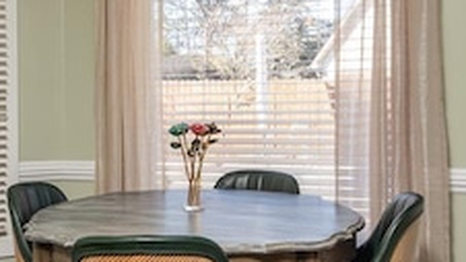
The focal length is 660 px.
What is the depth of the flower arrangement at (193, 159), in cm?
253.8
